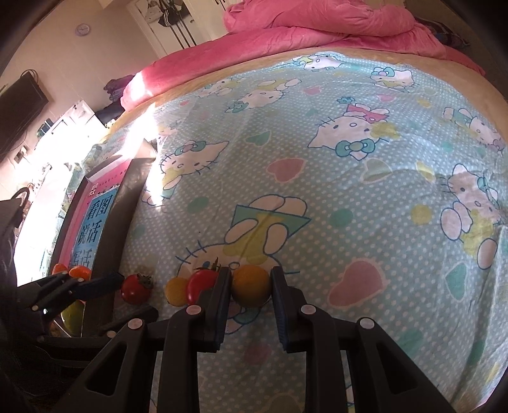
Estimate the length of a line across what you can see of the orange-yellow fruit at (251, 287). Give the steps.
Actual size: about 2.6 cm
Endpoints: (251, 264), (251, 308)
Size in pixels = 308 - 264 = 44 px
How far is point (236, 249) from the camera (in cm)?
15.2
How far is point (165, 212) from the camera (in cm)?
19.8
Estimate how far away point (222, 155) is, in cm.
21.5
